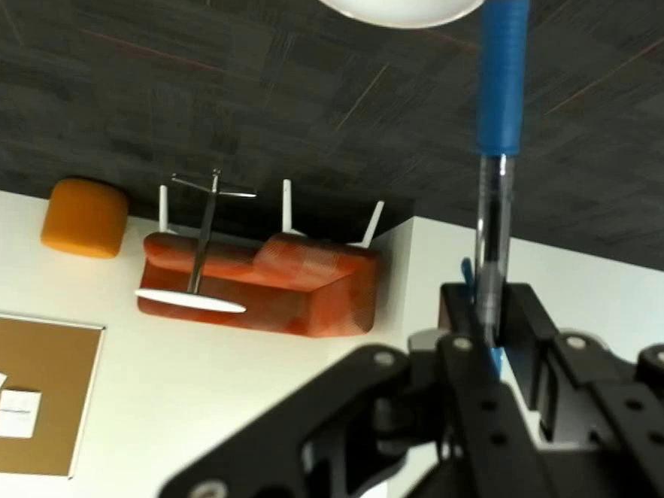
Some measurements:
Which sits further from the lens, the pen at x=500, y=100 or point x=246, y=183? Tell me briefly. -> Point x=246, y=183.
Determine the distance from the pen at x=500, y=100 to point x=246, y=183. Report lengths in metres. Round it. Tell me briefly. -> I get 3.6 m.
What's the z-distance of point x=105, y=286 from the camera in metres? Round it. Tell me briefly. -> Maybe 4.8 m.
Is it point x=270, y=165 or point x=45, y=344 that's closer to the camera? Tell me briefly. -> That's point x=270, y=165.
How far into the scene is point x=370, y=297, counting from the camera in metres? Round it. Tell me briefly. -> It's roughly 4.1 m from the lens.
What's the z-distance of point x=266, y=359 from the camera in metres? Round it. Tell me briefly. -> About 5.0 m from the camera.
What is the distance between point x=370, y=297 and point x=266, y=359, measured point to point in metres? Round it. Tell me briefly. -> About 1.4 m apart.
